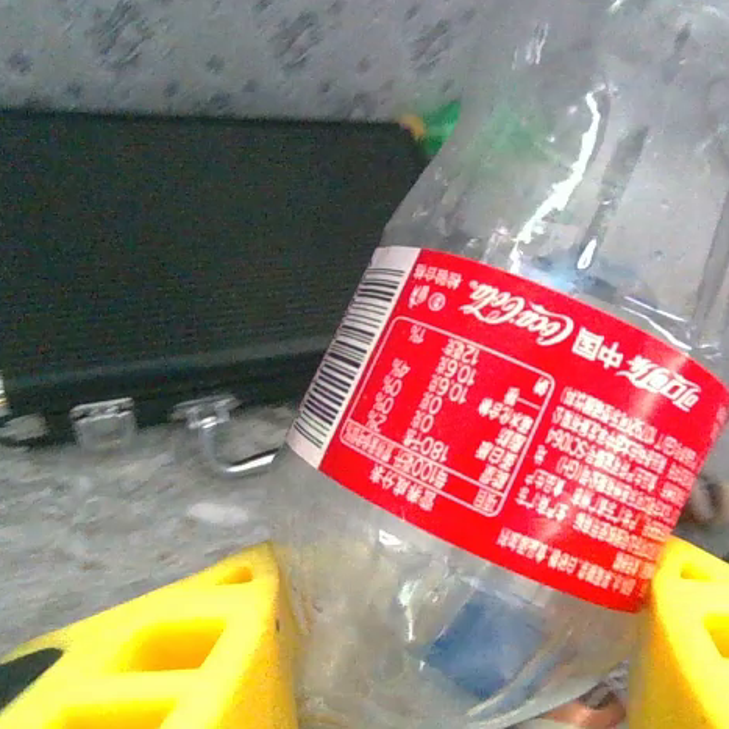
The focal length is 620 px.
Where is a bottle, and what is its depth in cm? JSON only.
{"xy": [515, 408], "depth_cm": 6.8}
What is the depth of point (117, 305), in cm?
31.6
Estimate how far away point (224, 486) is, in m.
0.347
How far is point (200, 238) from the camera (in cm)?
35.8
